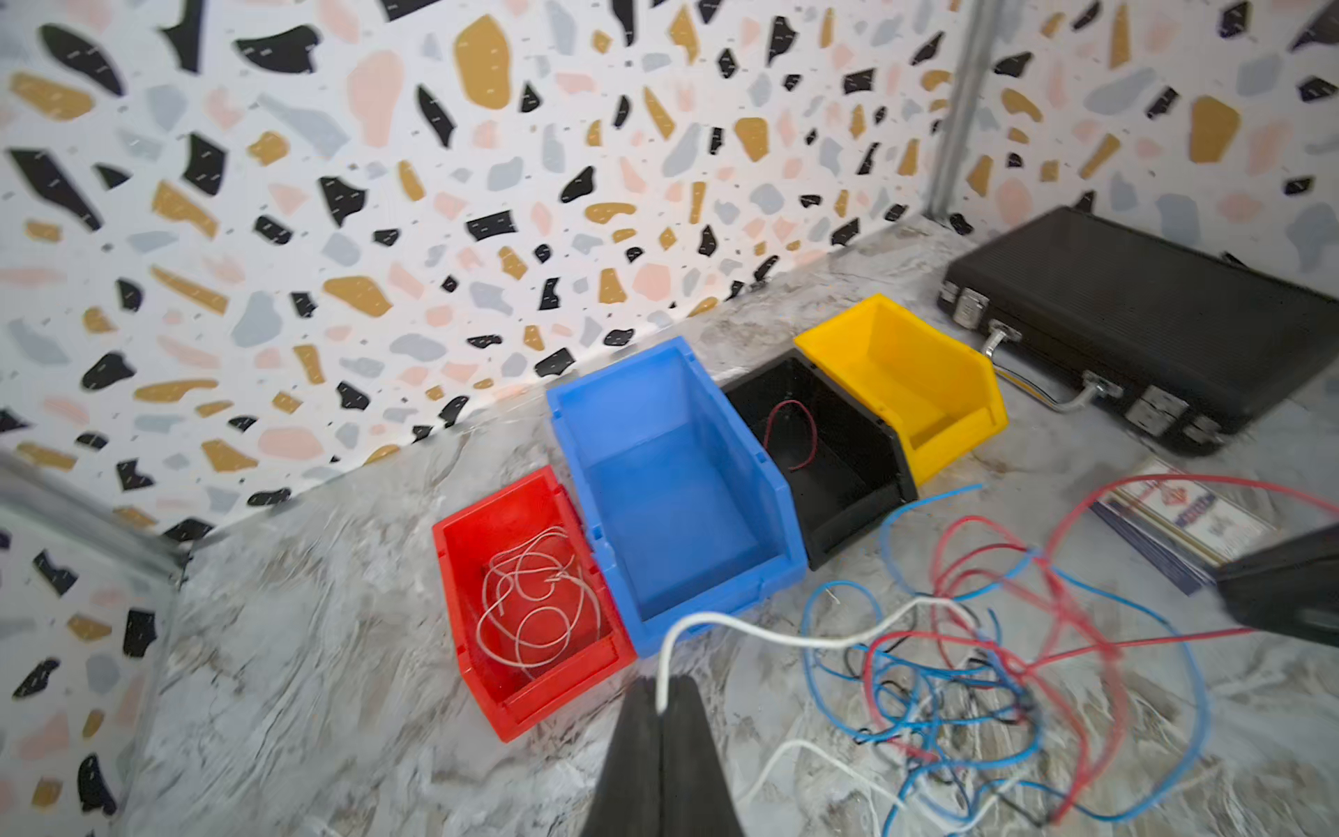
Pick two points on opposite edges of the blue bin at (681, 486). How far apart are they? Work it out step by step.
Actual size ≈ 15.5 cm
Edges: (586, 529), (764, 451)
Size in the image = √((764 - 586)² + (529 - 451)²) = 194 px
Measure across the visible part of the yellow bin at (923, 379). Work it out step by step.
Actual size ≈ 18.0 cm
Edges: (853, 307), (974, 447)
Size in the image = √((974 - 853)² + (447 - 307)²) = 185 px
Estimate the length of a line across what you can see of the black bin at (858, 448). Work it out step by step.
Actual size ≈ 18.1 cm
Edges: (781, 355), (867, 528)
Size in the image = √((867 - 781)² + (528 - 355)²) = 193 px
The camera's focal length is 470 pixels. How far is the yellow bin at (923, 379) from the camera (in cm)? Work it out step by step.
Depth = focal length · actual size / size in the image = 470 · 18.0 / 185 = 45.7 cm
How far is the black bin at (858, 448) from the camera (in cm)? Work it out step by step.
Depth = focal length · actual size / size in the image = 470 · 18.1 / 193 = 44.1 cm
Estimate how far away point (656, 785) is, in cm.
6.7
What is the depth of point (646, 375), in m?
0.488
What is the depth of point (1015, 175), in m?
0.647
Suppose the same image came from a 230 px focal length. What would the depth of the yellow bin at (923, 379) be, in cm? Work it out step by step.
Depth = focal length · actual size / size in the image = 230 · 18.0 / 185 = 22.4 cm
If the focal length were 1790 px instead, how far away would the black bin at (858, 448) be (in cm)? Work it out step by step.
Depth = focal length · actual size / size in the image = 1790 · 18.1 / 193 = 167.9 cm
